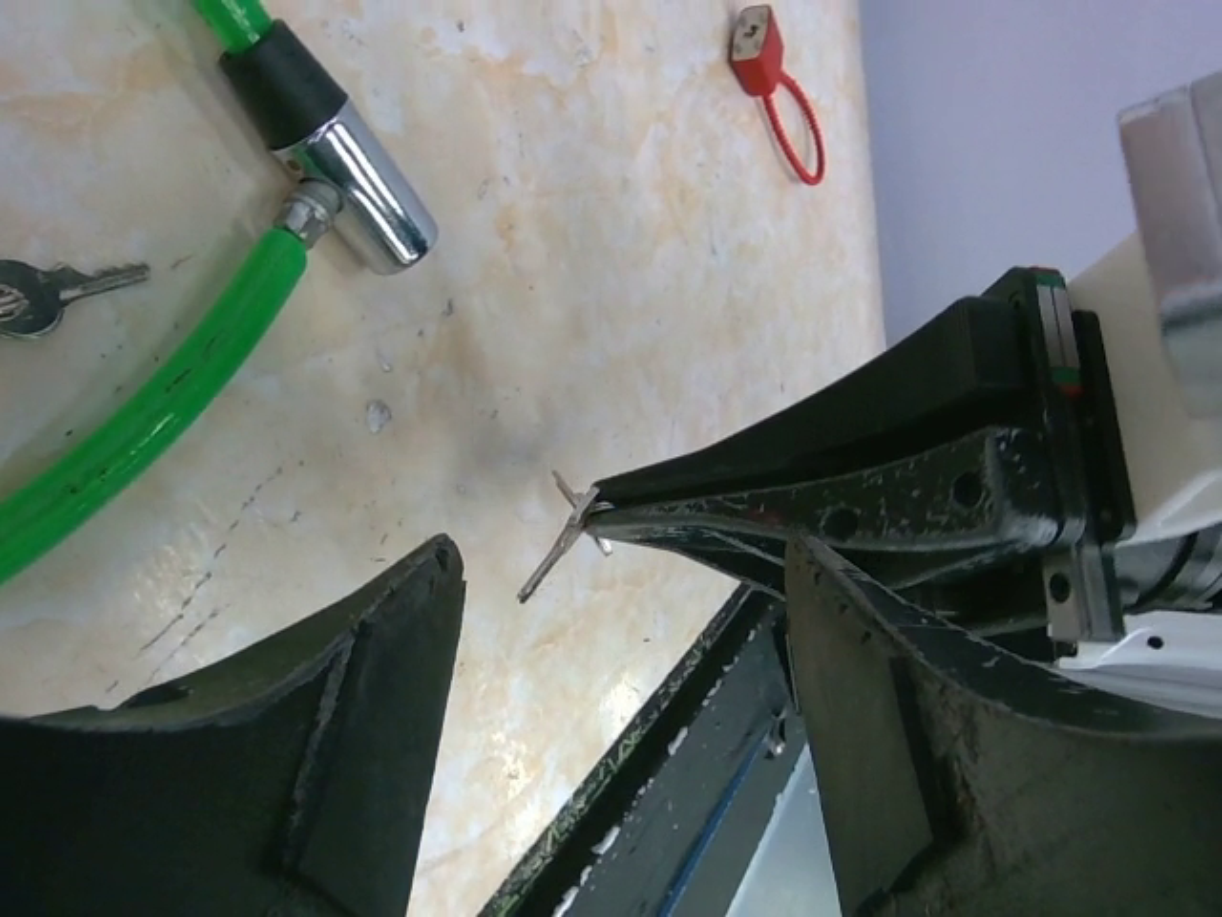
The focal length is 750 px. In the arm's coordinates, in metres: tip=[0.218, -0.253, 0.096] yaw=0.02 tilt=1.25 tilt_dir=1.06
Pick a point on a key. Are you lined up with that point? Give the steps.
Key: at (35, 297)
Where the gripper would land if lowered vertically: (352, 548)
Error right in the picture ≈ -0.076 m
Error up in the picture ≈ 0.049 m
Picture right, in the arm's axes = (cos(yaw), sin(yaw)) = (cos(0.02), sin(0.02)) = (1.000, 0.020)
Picture up, in the arm's axes = (-sin(yaw), cos(yaw)) = (-0.020, 1.000)
Move = error right · picture right + error up · picture up = -0.076 · (1.000, 0.020) + 0.049 · (-0.020, 1.000) = (-0.077, 0.047) m
Target = tip + move = (0.218, -0.253) + (-0.077, 0.047) = (0.141, -0.206) m
Length of the move = √((-0.077)² + 0.047²) = 0.090 m
Lined up (within 0.02 m)? 0.090 ≥ 0.02, so no
